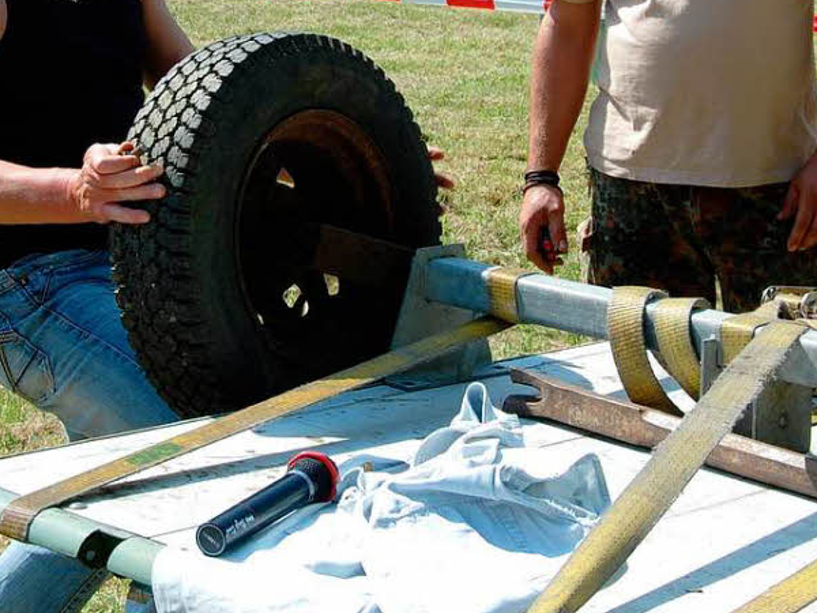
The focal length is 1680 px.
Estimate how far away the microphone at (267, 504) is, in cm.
206.2
